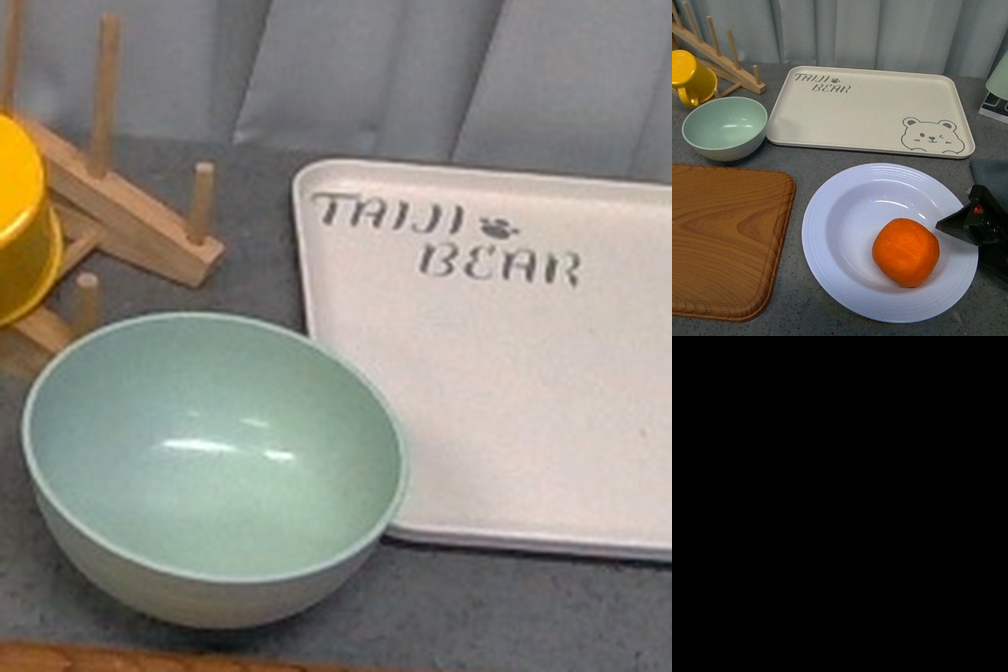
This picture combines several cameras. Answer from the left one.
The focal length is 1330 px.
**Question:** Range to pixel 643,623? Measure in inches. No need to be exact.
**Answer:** Roughly 20 in from the viewpoint.

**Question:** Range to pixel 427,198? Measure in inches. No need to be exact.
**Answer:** Roughly 29 in from the viewpoint.

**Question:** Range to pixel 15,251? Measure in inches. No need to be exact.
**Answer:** Roughly 20 in from the viewpoint.

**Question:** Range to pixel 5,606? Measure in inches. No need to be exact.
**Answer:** Roughly 18 in from the viewpoint.

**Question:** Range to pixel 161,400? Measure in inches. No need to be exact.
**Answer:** Roughly 21 in from the viewpoint.

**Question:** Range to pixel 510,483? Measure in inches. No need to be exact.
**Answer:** Roughly 22 in from the viewpoint.

